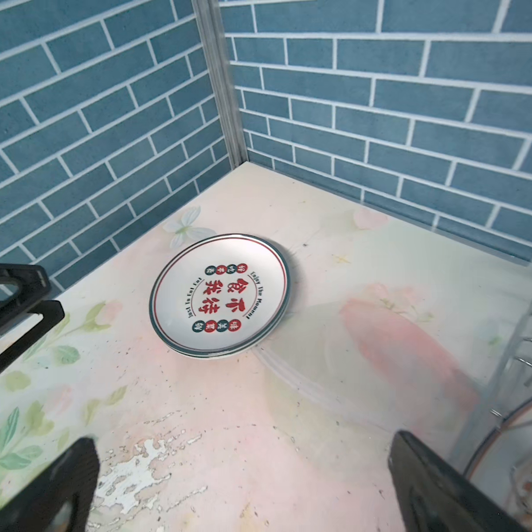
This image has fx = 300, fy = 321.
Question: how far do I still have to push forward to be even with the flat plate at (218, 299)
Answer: The flat plate at (218, 299): 312 mm.

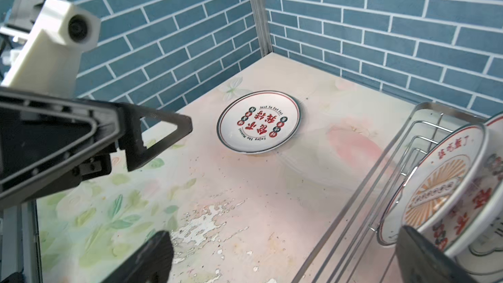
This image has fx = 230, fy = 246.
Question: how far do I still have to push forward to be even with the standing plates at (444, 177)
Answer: The standing plates at (444, 177): 125 mm.

